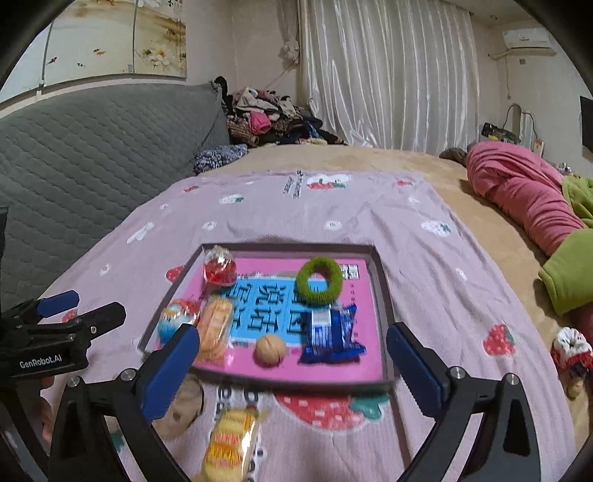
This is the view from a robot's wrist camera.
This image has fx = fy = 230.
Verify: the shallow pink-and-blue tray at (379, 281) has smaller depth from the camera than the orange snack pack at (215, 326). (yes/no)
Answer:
no
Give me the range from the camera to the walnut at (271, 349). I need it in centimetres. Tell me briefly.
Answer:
It's about 22.4 cm away.
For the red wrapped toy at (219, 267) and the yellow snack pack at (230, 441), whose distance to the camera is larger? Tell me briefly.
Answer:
The farther one is the red wrapped toy.
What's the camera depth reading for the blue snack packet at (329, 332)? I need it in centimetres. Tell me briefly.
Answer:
That's 23.7 cm.
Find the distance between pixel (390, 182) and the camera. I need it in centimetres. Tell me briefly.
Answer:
Depth: 67.1 cm.
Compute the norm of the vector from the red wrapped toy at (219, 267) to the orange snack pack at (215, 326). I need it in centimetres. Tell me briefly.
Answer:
I get 9.5 cm.
